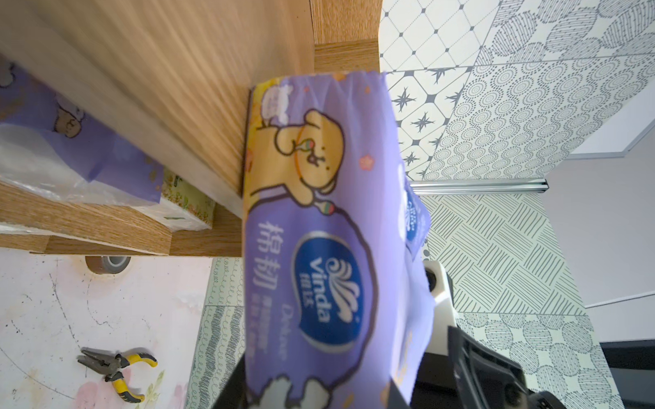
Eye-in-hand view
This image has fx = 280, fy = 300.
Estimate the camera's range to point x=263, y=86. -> 0.077 m.
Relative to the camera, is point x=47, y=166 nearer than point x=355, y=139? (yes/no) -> No.
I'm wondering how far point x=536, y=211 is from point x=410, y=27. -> 0.655 m.
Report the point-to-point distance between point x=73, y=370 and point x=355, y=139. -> 0.499 m.
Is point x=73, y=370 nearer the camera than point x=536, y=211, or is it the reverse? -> Point x=73, y=370.
